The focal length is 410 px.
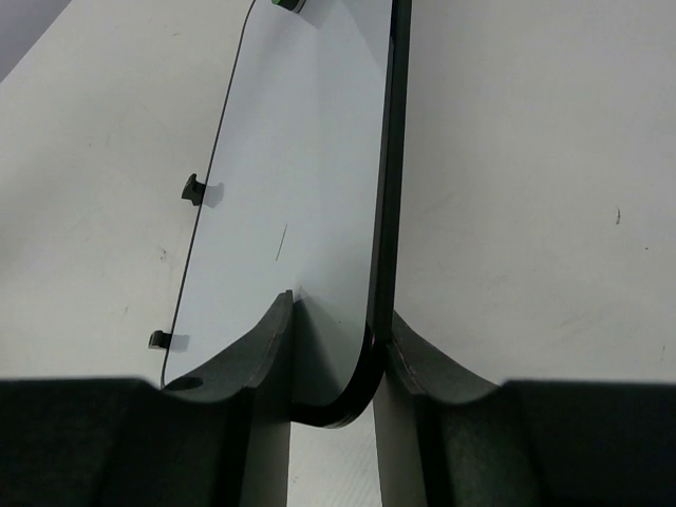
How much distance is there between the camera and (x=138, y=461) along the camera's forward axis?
0.04m

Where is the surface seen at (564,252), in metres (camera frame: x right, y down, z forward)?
(0.166, -0.005, 0.301)

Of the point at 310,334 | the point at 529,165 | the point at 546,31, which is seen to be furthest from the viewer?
the point at 546,31

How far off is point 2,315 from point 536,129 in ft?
1.86

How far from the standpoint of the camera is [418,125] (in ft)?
1.23

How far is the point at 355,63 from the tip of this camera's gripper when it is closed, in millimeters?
90

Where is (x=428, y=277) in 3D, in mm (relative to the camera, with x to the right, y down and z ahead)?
(70, 14, 324)

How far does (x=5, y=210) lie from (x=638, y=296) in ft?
2.18

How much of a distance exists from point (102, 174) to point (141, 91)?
0.396 ft

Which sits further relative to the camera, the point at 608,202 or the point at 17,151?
the point at 17,151

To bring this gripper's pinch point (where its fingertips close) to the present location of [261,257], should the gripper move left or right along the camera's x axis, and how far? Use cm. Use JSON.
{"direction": "left", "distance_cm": 3.4}

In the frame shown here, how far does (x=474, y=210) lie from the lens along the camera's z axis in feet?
1.09

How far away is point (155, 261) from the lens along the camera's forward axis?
409 mm

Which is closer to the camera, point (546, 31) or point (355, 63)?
point (355, 63)

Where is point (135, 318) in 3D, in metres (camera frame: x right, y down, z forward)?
(-0.194, 0.057, 0.392)

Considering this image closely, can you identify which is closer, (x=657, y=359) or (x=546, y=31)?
(x=657, y=359)

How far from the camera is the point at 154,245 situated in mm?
416

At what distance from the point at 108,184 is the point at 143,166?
0.05 meters

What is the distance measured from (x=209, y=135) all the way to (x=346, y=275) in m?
0.39

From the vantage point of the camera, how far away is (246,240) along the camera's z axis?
210mm

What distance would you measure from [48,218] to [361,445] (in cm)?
44.2

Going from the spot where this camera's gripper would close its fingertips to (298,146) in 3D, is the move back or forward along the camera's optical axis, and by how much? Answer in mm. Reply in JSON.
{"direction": "forward", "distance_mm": 29}

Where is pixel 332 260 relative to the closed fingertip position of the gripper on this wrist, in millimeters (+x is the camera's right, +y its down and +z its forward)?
(-1, -17, -20)

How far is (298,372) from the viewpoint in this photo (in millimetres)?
128

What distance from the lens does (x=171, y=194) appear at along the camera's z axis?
0.43 metres

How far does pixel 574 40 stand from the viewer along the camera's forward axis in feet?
1.19

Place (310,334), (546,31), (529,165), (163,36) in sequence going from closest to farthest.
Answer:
(310,334) → (529,165) → (546,31) → (163,36)
